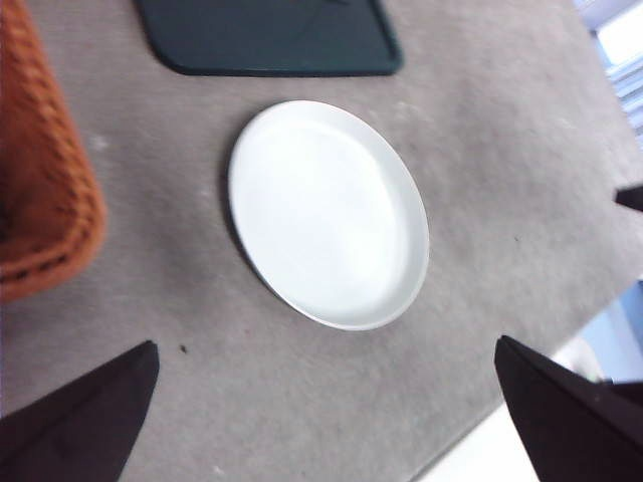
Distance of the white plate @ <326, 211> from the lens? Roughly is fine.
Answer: 37 cm.
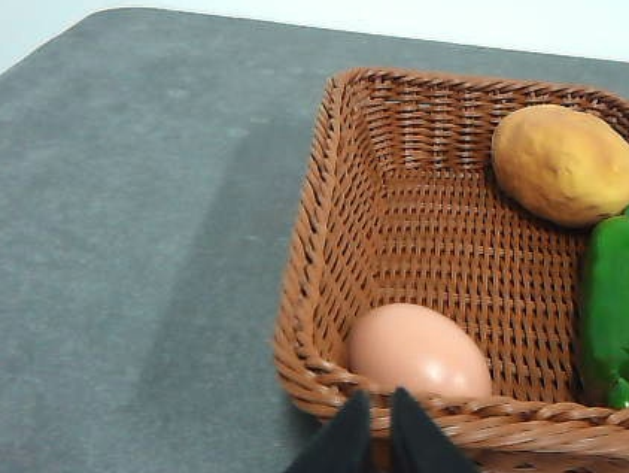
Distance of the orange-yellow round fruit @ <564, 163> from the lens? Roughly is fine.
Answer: 34 cm.
